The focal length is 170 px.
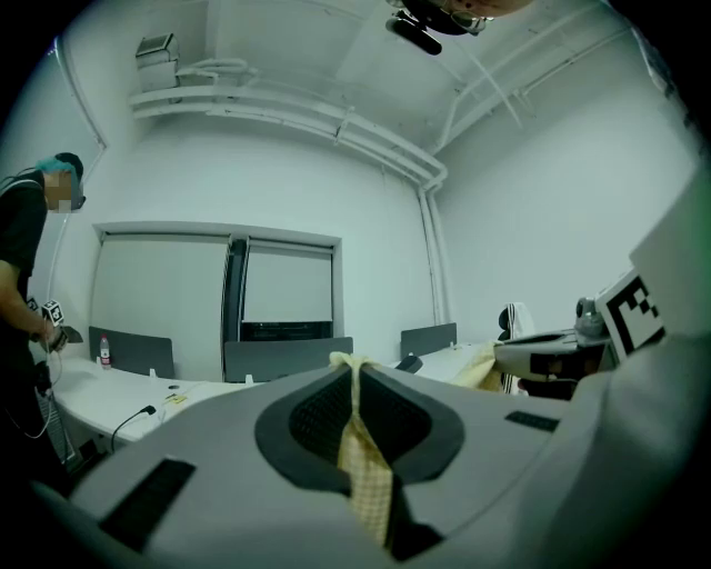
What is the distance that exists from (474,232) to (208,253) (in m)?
2.48

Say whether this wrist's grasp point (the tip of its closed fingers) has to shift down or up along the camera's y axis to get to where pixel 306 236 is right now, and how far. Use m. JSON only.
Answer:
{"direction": "up", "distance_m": 0.420}

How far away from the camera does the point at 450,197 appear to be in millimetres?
1839

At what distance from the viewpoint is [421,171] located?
1.67m

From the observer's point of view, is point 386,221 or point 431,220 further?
point 431,220

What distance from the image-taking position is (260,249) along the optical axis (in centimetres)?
118.9

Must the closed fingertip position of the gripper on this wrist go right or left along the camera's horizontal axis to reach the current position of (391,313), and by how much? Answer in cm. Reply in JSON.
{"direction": "right", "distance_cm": 29.9}

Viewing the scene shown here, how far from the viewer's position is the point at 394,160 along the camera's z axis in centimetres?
155.4

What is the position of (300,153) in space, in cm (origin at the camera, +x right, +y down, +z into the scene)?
(-51.7, -122.1, 130.6)

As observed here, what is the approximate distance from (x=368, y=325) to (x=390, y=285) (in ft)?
1.35

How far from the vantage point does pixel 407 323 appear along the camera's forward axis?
146.3cm

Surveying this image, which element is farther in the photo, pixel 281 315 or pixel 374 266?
pixel 374 266

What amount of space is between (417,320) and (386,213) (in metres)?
1.10

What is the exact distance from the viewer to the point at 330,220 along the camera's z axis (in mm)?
1311

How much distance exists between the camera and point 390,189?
5.698 feet

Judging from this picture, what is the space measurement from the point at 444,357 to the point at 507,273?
1.01 meters

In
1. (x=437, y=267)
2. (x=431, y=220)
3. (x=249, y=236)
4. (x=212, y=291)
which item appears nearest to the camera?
(x=212, y=291)

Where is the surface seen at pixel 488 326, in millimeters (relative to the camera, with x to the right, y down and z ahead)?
(1340, 431, 1414)

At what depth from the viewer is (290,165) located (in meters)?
1.24

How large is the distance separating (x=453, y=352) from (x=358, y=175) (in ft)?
6.45

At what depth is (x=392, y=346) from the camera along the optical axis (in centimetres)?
134.7

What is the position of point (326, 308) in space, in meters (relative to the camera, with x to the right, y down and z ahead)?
(-0.242, 0.203, 1.349)

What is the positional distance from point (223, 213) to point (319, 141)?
1.24m

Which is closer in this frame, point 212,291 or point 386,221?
point 212,291

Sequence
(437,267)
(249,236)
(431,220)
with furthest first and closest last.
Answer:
(431,220)
(437,267)
(249,236)

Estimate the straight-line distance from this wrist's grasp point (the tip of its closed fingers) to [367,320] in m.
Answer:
1.20

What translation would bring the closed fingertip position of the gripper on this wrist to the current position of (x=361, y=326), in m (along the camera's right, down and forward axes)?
(0.037, 0.271, 1.142)
